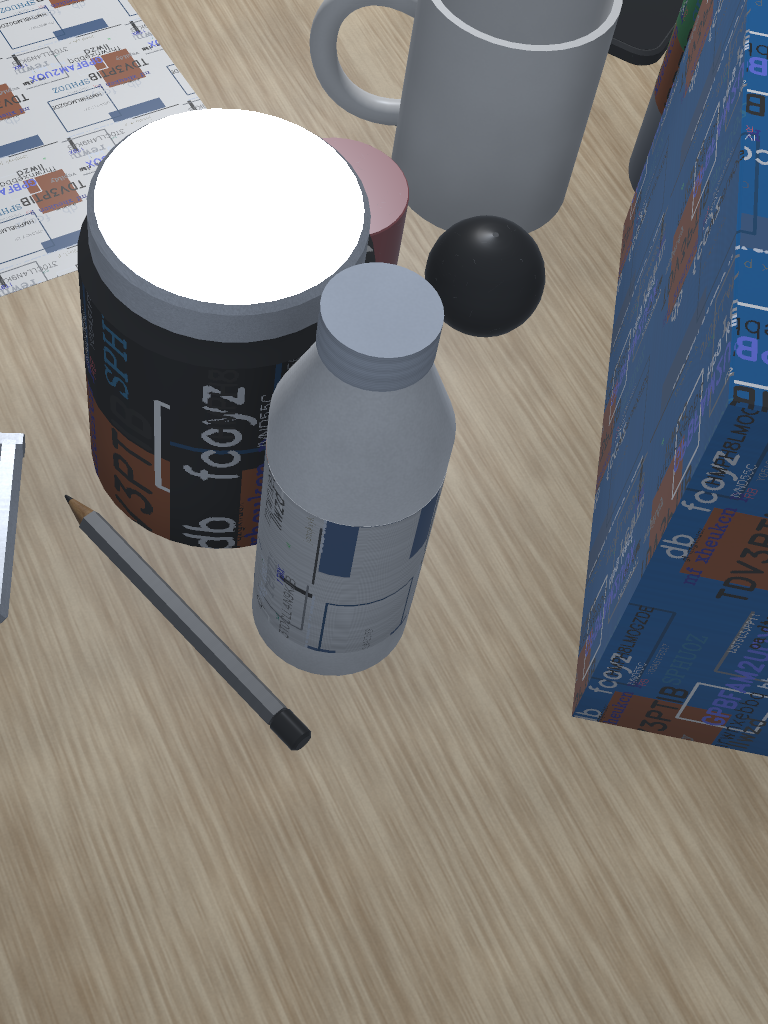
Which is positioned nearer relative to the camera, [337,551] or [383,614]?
[337,551]

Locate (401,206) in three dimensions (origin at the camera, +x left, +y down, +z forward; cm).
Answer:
(-0.6, -10.0, 49.9)

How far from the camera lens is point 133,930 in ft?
1.380

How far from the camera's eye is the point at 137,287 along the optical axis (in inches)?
15.63

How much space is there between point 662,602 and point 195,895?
154 millimetres

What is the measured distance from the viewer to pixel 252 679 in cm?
45.9

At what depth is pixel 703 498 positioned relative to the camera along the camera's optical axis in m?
0.369

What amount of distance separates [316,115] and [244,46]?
48mm

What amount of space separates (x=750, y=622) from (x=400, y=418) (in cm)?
11.4

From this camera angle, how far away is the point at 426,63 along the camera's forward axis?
533mm

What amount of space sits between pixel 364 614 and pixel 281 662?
4.4 centimetres

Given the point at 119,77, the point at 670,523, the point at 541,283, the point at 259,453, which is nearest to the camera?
the point at 670,523

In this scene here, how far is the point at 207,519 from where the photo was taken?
470 mm

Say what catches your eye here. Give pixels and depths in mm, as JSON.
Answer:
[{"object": "jar", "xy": [205, 307], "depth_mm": 394}, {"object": "pencil", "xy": [192, 627], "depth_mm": 466}]

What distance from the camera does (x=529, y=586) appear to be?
1.631 ft

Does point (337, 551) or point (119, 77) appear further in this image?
point (119, 77)

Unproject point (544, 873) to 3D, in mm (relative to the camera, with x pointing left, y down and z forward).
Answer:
(-47, 105, 444)

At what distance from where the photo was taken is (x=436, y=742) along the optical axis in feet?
1.518
